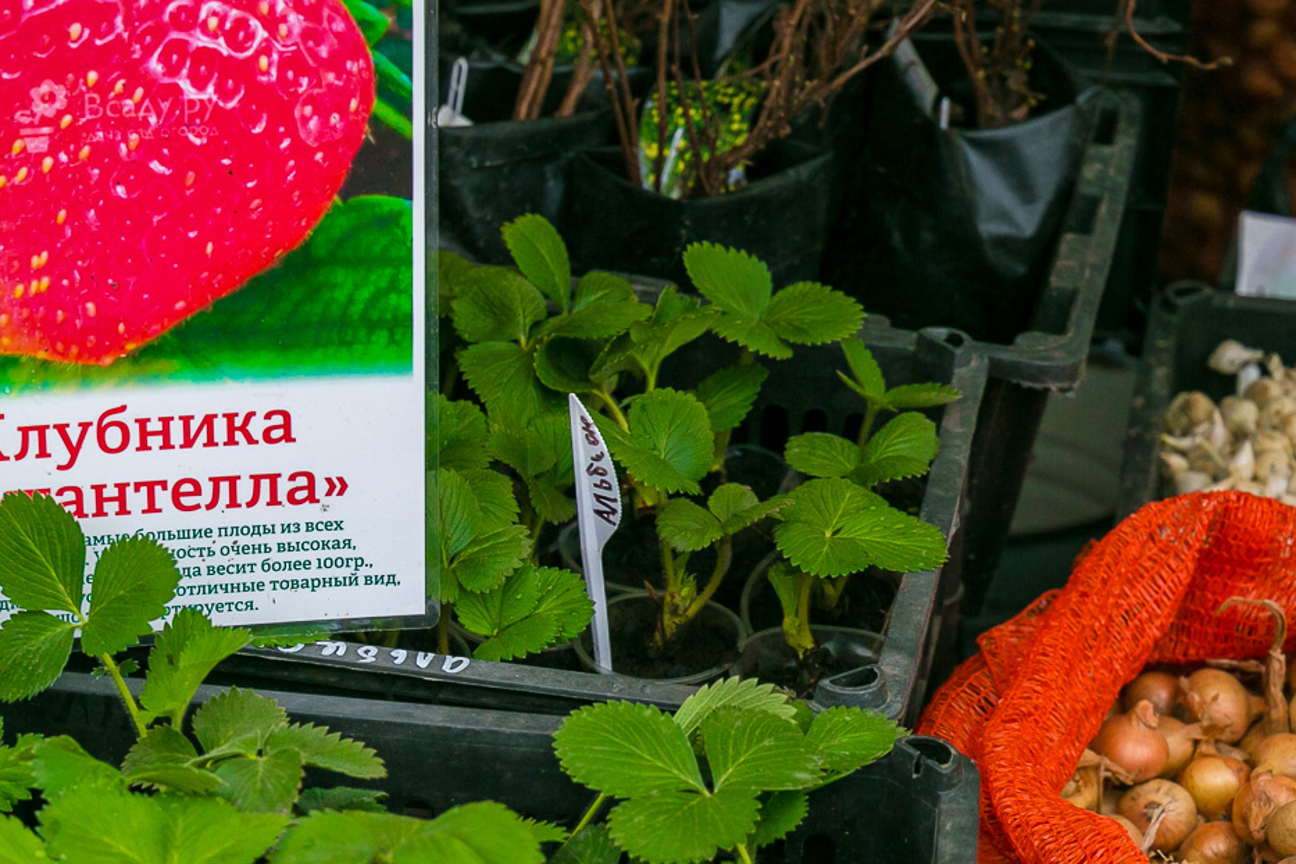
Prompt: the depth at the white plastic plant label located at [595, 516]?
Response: 104.6 centimetres, roughly.

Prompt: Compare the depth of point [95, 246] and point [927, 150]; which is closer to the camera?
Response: Point [95, 246] is in front.

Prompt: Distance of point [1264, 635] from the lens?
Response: Point [1264, 635] sits about 121.1 centimetres away.

